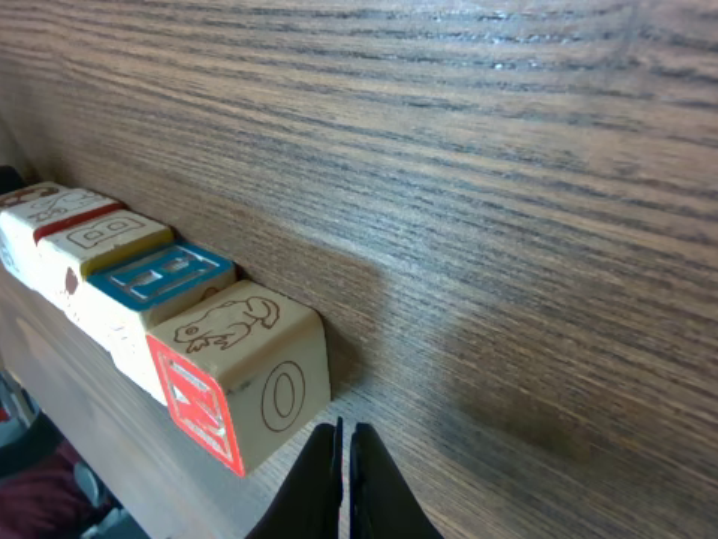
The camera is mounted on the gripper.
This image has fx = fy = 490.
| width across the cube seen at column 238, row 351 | 0.04 meters |
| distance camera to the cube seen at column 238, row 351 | 0.10 meters |
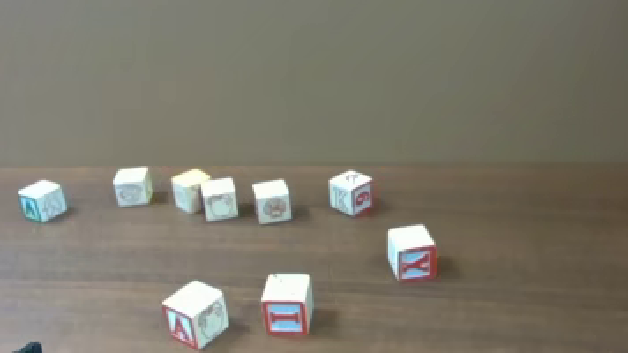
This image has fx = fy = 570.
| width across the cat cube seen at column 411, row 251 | 0.03 meters |
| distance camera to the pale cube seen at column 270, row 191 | 0.52 meters |
